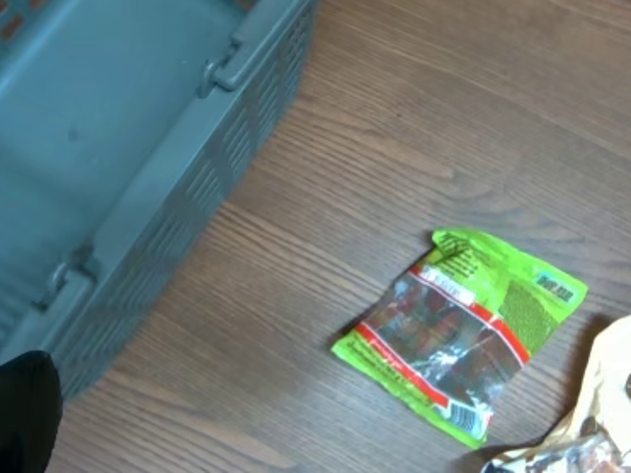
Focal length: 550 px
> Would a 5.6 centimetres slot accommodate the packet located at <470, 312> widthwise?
nope
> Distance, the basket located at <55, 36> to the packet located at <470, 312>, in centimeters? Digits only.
44.4
